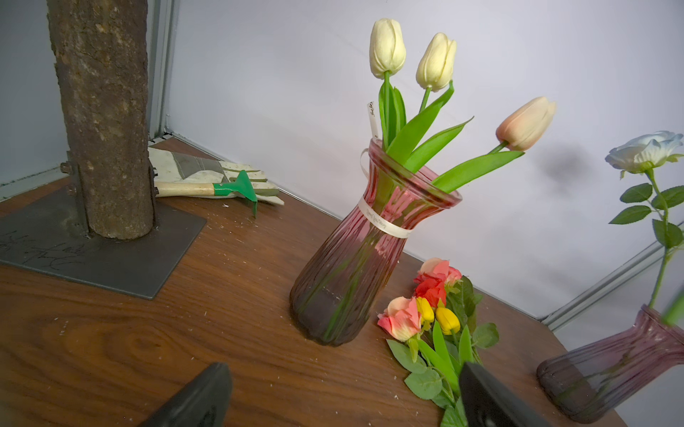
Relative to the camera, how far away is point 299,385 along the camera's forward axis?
0.246m

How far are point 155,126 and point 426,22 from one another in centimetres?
55.0

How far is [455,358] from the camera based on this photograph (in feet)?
1.190

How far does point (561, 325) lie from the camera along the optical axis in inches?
30.02

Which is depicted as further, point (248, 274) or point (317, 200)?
point (317, 200)

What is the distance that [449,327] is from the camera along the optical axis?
39.2 centimetres

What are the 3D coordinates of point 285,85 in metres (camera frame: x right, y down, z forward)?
(-0.112, -0.271, 0.474)

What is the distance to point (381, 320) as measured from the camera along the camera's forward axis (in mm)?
363

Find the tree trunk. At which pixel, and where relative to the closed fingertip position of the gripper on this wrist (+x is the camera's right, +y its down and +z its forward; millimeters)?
[103, 111], offset (-195, -143, 100)

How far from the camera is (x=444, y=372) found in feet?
1.104

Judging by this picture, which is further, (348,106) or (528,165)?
(528,165)

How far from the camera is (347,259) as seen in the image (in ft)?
0.818

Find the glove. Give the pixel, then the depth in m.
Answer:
(193, 169), 0.413 m

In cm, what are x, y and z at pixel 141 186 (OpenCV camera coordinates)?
(-20.9, -4.5, 24.9)

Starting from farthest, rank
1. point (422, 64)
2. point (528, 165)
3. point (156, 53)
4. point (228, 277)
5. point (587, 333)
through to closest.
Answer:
point (587, 333) > point (528, 165) > point (156, 53) > point (228, 277) > point (422, 64)

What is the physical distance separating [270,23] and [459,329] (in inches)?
23.53

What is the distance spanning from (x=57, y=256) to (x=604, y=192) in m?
0.938

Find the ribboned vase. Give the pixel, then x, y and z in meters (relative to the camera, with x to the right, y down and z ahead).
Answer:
(345, 280), at (0.003, 0.048, 0.255)

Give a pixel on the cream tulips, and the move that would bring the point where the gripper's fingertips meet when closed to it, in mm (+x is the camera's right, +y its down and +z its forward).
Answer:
[388,48], offset (42, -209, 125)

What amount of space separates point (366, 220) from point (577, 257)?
741 millimetres

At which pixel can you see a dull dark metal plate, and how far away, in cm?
(74, 251), 23.3 cm

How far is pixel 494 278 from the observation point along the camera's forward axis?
2.266 feet
